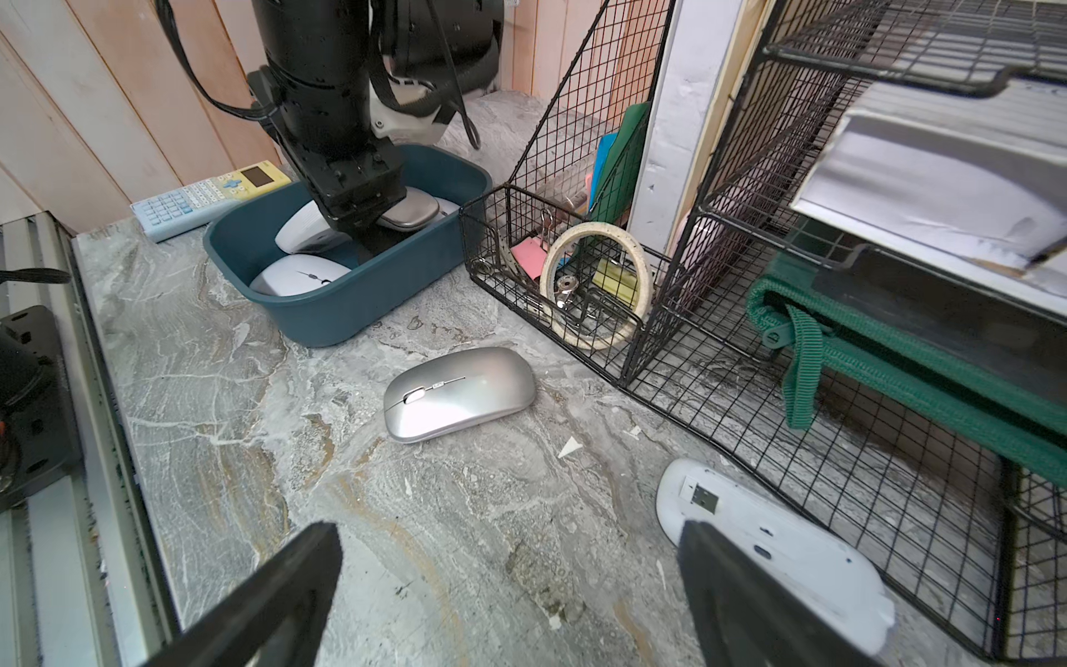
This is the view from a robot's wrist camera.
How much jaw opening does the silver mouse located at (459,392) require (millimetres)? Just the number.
56

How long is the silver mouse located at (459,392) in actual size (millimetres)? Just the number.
112

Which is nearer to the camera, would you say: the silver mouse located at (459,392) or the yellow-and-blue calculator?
silver mouse

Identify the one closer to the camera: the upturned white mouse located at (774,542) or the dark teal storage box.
upturned white mouse

